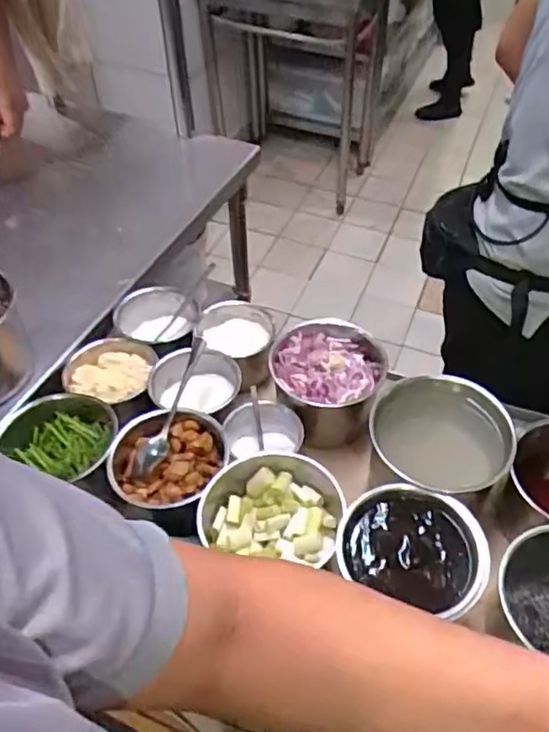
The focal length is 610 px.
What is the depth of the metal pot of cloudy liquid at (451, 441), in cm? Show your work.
Endpoints: (369, 434), (515, 435)
Physical span ≈ 18.6 cm
Span in the image = √((515 - 369)² + (435 - 434)²) = 146 px
Distance from the camera = focal length × physical span / span in the image = 610 × 18.6 / 146 = 77.7 cm
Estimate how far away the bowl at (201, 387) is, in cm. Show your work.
Endpoints: (148, 381), (241, 380)
Physical span ≈ 12.5 cm
Span in the image = √((241 - 148)² + (381 - 380)²) = 93 px
Distance from the camera = focal length × physical span / span in the image = 610 × 12.5 / 93 = 82.0 cm
